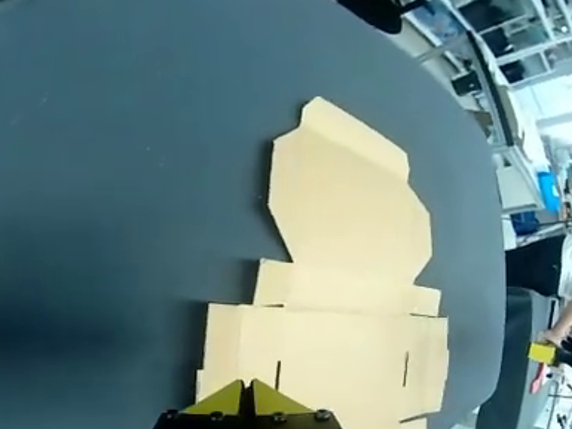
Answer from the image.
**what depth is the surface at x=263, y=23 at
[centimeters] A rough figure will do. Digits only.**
33

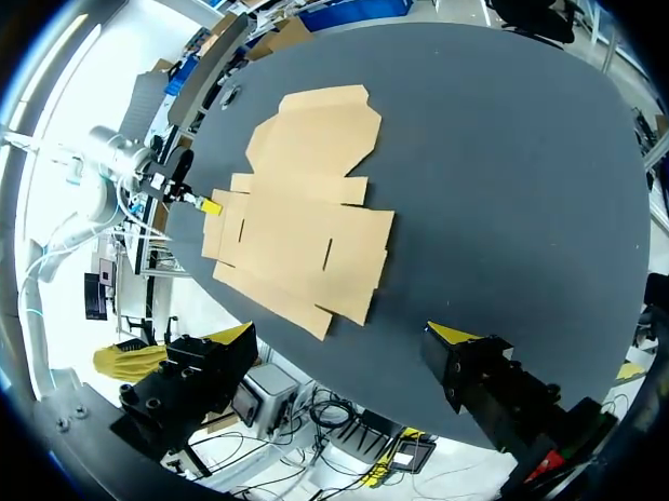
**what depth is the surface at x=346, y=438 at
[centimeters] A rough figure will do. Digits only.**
74

